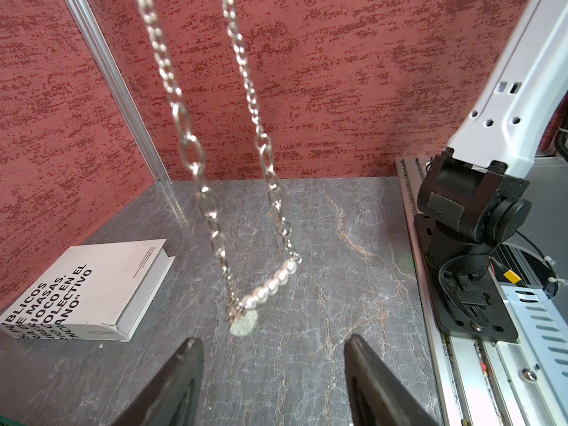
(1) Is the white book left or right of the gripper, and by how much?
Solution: 281 millimeters to the left, approximately.
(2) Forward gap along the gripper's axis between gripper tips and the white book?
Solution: It's 204 millimeters.
